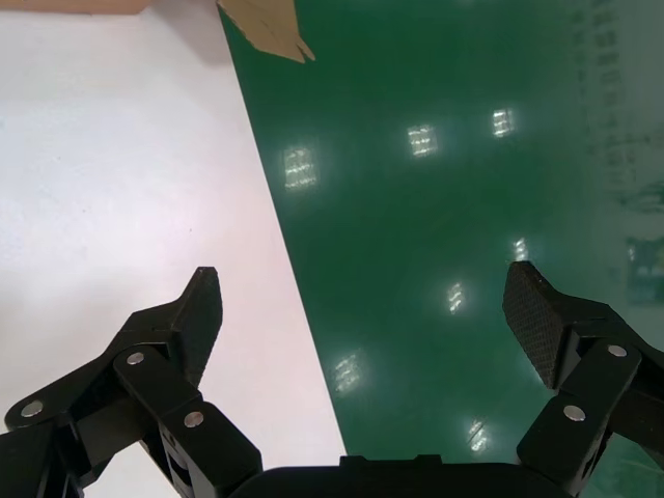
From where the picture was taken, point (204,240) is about 32 cm away.
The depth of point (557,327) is 11 cm.
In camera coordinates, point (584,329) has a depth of 11 cm.
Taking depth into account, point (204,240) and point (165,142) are 7 cm apart.
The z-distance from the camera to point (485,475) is 7 cm.
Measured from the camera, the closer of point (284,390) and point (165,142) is point (165,142).
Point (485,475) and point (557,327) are 6 cm apart.
